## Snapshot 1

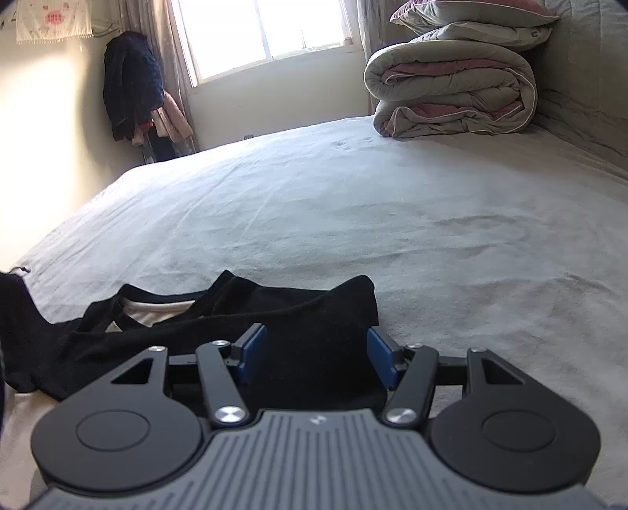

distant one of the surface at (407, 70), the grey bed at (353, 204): the surface at (407, 70)
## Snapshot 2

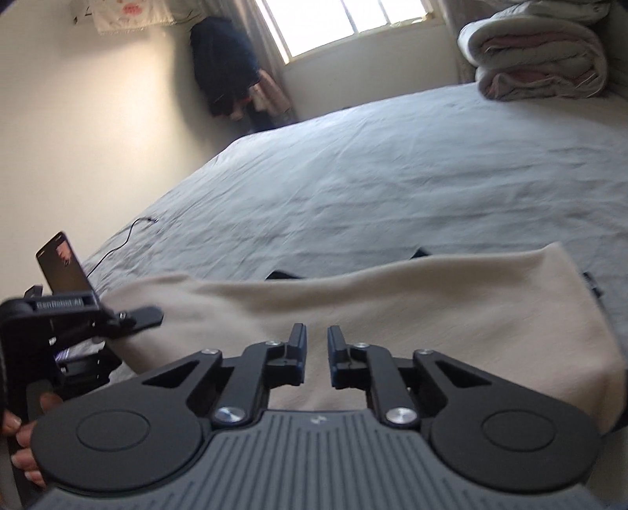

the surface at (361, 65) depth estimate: 196.9 centimetres
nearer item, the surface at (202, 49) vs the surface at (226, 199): the surface at (226, 199)
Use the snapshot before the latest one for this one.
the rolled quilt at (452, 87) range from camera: 59.8 centimetres
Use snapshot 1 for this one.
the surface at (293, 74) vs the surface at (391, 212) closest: the surface at (391, 212)
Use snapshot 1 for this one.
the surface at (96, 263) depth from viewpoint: 45.5 centimetres
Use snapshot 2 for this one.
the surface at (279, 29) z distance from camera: 202.0 centimetres
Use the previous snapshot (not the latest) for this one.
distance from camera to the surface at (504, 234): 26.8 centimetres
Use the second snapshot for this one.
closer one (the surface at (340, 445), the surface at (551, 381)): the surface at (340, 445)
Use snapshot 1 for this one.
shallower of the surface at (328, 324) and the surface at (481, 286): the surface at (328, 324)
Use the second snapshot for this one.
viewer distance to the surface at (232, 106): 215.9 centimetres
